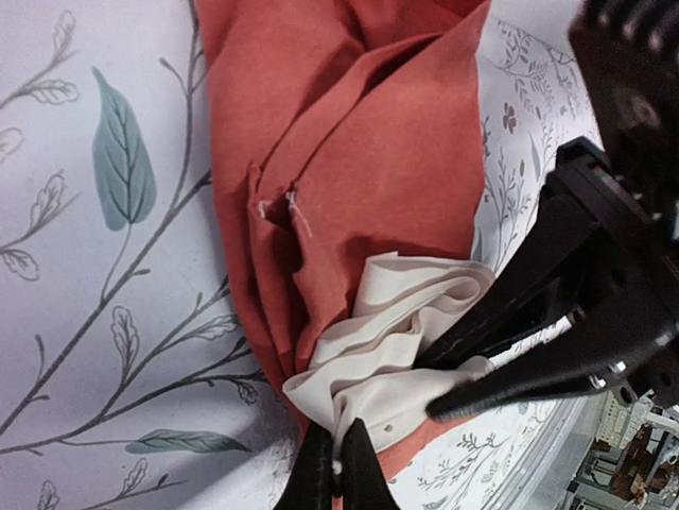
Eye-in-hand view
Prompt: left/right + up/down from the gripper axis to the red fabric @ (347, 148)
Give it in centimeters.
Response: 0.2 right, 7.3 up

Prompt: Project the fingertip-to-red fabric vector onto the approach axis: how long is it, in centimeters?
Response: 2.6

